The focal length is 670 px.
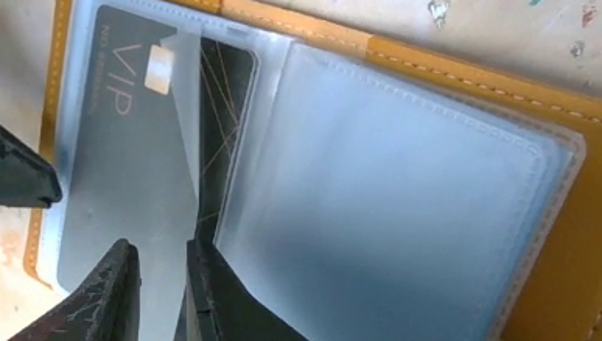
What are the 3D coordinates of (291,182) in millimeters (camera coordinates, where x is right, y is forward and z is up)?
(-2, 142, -3)

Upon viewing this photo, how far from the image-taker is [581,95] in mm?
120

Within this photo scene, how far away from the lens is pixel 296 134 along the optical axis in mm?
140

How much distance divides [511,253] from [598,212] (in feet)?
0.048

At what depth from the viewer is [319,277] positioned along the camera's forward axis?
0.456ft

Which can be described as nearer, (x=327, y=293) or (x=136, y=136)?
(x=327, y=293)

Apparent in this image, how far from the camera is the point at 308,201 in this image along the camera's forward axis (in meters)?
0.139

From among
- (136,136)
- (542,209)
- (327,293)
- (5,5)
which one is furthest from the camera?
(5,5)

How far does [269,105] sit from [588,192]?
0.062 metres

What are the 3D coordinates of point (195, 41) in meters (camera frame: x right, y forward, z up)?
(-0.025, 0.156, 0.030)

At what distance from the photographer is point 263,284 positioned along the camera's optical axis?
149 millimetres

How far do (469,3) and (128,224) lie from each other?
0.099m

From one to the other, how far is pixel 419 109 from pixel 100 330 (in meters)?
0.067

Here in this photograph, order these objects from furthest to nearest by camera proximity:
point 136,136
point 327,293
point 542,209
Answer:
point 136,136 → point 327,293 → point 542,209

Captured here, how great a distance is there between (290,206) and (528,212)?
0.153 ft

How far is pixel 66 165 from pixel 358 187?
9.5 centimetres

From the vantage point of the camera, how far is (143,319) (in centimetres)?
17.5

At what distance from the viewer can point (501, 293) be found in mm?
118

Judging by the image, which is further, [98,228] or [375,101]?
[98,228]

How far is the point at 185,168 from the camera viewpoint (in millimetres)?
160

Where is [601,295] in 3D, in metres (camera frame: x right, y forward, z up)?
(0.047, 0.116, -0.020)

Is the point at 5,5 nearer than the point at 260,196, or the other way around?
the point at 260,196

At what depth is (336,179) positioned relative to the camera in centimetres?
13.5
